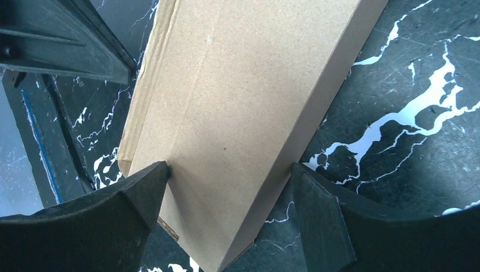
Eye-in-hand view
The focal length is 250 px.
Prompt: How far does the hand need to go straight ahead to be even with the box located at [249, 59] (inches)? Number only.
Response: 0.8

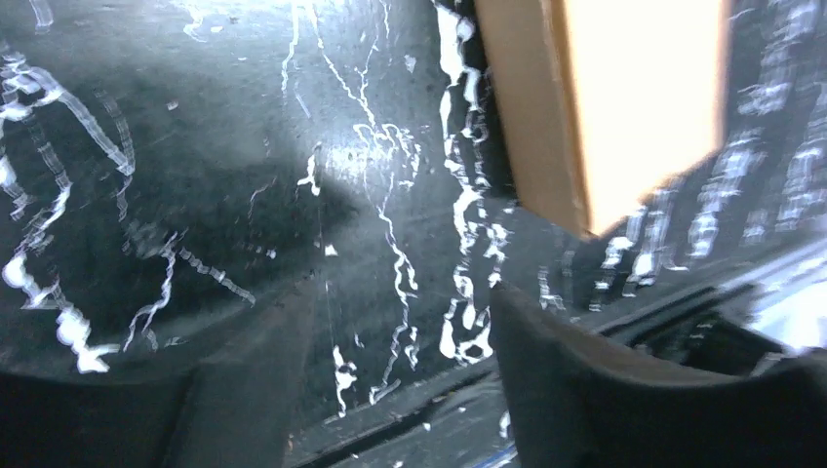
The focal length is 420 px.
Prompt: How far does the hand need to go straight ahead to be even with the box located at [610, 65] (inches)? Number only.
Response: 2.8

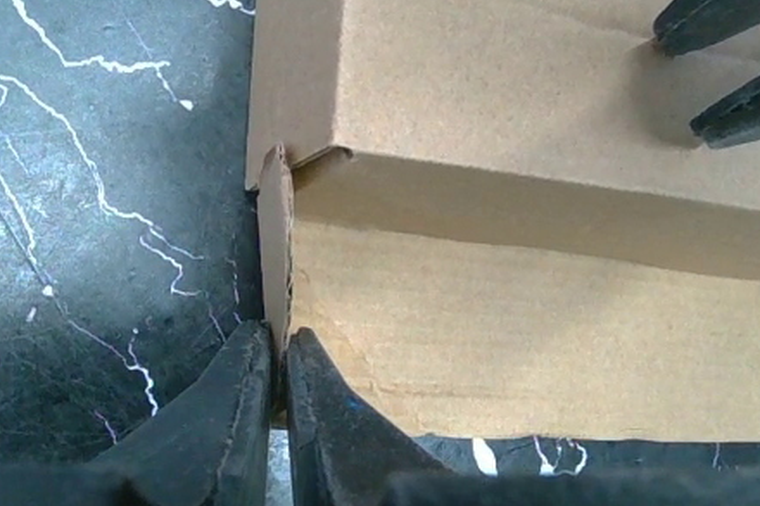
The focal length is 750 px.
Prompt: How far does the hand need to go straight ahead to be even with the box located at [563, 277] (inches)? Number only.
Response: 1.2

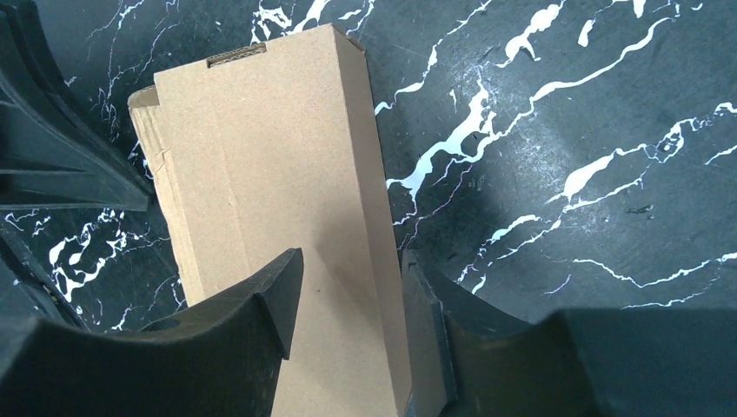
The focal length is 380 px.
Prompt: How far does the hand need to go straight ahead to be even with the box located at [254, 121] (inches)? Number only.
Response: 2.1

